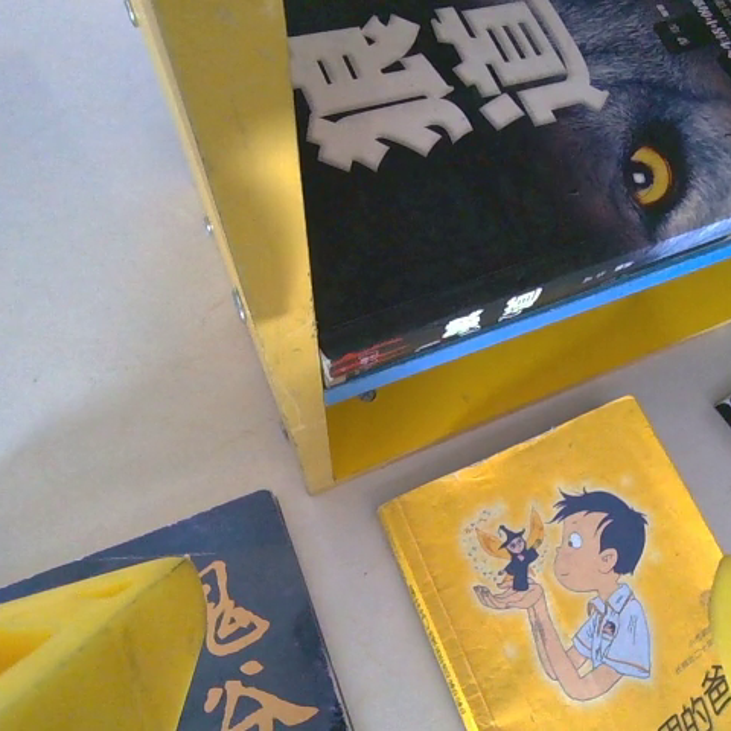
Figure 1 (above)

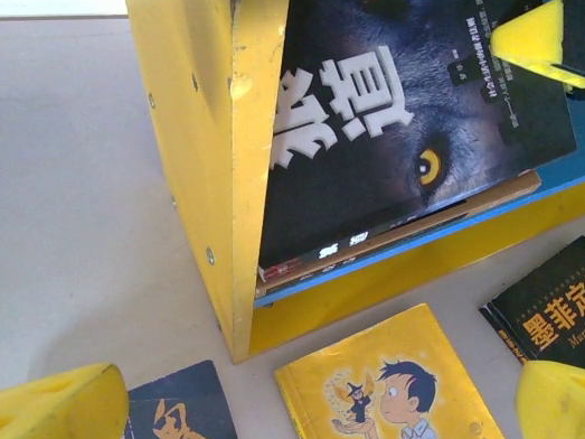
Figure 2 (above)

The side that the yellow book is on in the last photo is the right.
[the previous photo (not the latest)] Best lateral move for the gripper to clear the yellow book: left.
